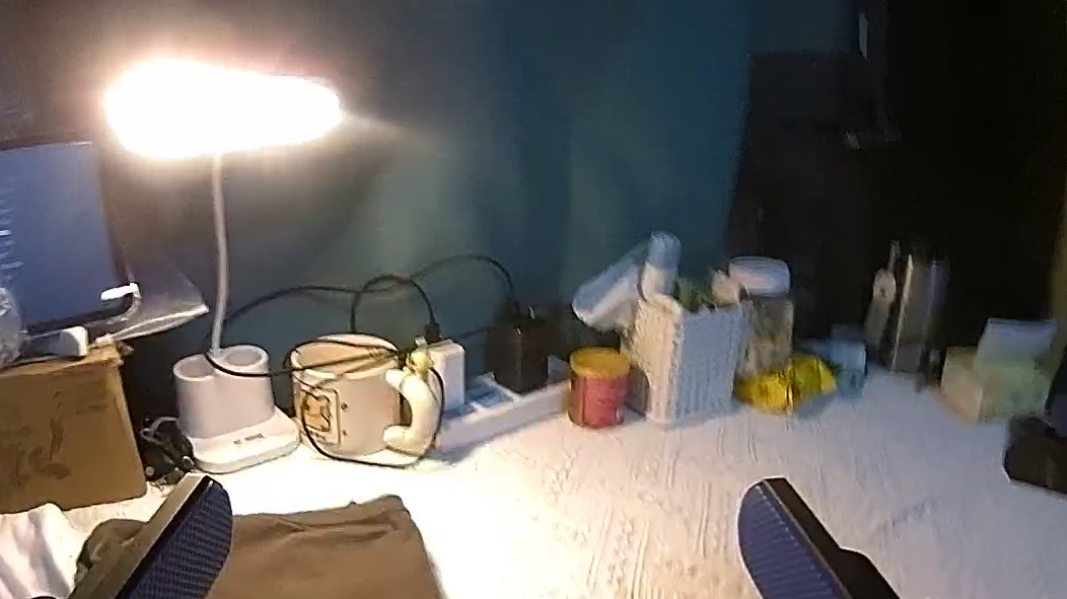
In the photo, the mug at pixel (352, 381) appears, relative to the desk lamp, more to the right.
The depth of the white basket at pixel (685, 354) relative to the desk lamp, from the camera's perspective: farther.
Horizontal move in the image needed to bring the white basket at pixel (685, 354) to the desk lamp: left.
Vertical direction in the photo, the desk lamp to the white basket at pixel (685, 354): down.
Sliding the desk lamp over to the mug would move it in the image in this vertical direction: down.
